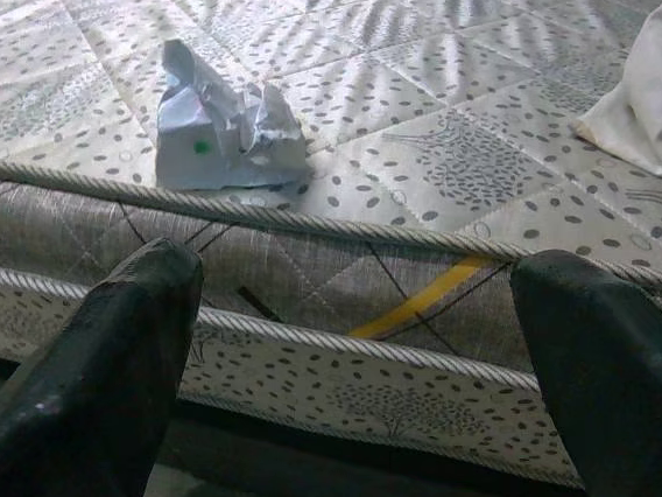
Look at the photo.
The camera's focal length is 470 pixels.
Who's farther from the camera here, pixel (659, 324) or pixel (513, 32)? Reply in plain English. Seen from the camera, of pixel (659, 324) and pixel (513, 32) the further one is pixel (513, 32).
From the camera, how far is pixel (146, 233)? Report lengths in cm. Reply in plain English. In this image, the depth of pixel (146, 233) is roughly 27.7 cm.
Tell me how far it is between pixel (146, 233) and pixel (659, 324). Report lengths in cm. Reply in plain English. Going straight from pixel (146, 233) to pixel (659, 324) covers 26.1 cm.
